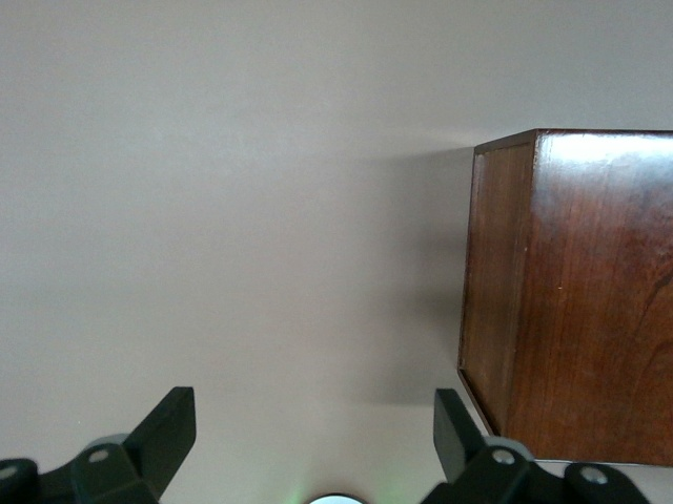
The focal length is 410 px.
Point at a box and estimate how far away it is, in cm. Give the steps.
Pixel: (573, 294)
Opposite edges: (565, 130), (565, 458)
Size in the image = 458 − 130 = 328 px
Actual size ≈ 33.8 cm
Distance = focal length × actual size ÷ size in the image = 410 × 33.8 ÷ 328 = 42.2 cm
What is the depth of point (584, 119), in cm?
56.9
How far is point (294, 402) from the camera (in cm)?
66.5
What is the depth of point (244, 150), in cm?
59.8
